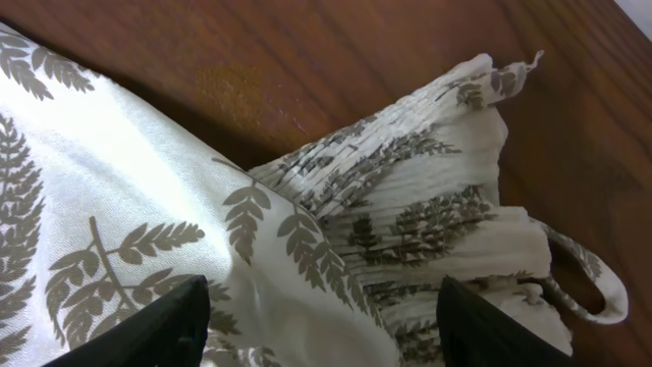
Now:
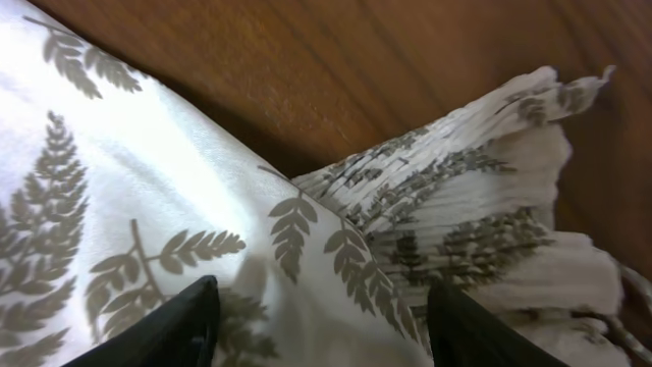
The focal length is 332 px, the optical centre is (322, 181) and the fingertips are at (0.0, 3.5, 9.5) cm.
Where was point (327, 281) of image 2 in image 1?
[279, 262]
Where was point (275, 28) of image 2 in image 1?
[227, 23]
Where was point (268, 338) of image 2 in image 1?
[228, 316]
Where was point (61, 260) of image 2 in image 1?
[20, 261]
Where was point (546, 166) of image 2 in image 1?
[488, 147]
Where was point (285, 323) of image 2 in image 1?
[243, 304]
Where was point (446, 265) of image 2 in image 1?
[399, 244]
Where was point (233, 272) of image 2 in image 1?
[192, 259]
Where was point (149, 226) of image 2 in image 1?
[108, 222]
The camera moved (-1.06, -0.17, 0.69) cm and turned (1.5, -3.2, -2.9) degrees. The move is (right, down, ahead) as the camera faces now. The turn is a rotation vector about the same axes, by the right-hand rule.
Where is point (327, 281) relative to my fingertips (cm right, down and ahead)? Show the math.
Same point in image 1: (279, 262)
Lens distortion: small
With the camera's turn undone = (279, 262) rotated by (-1.5, 3.2, 2.9) degrees = (293, 269)
Parallax in x = 293 - 327 = -34 px
Pixels from centre = 293 - 322 = -29 px
Depth = (focal length * move right - pixels from centre * move ahead) / parallax = (332 * (-1.06) - (-29) * 0.69) / (-34) = (-351.92 - (-20.01)) / (-34) = -331.91 / (-34) = 9.8 cm
Right of the camera = (x - centre x) * depth / focal length = (327 - 322) * 9.8 / 332 = 0.1 cm
Down from the camera = (y - centre y) * depth / focal length = (281 - 181) * 9.8 / 332 = 3.0 cm
From the fingertips = (right, down, depth) - fingertips = (0.1, 3.0, 9.8) - (0.0, 3.5, 9.5) = (0.1, -0.5, 0.3) cm
Between the fingers? yes
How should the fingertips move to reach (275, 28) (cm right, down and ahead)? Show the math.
Same point in image 1: (227, 23)
Lens distortion: small
With the camera's turn undone = (227, 23) rotated by (-1.5, 3.2, 2.9) degrees = (255, 32)
Parallax in x = 255 - 275 = -20 px
Pixels from centre = 255 - 322 = -67 px
Depth = (focal length * move right - pixels from centre * move ahead) / parallax = (332 * (-1.06) - (-67) * 0.69) / (-20) = (-351.92 - (-46.23)) / (-20) = -305.69 / (-20) = 15.3 cm
Right of the camera = (x - centre x) * depth / focal length = (275 - 322) * 15.3 / 332 = -2.2 cm
Down from the camera = (y - centre y) * depth / focal length = (28 - 181) * 15.3 / 332 = -7.1 cm
From the fingertips = (right, down, depth) - fingertips = (-2.2, -7.1, 15.3) - (0.0, 3.5, 9.5) = (-2.2, -10.6, 5.8) cm
Between the fingers? no
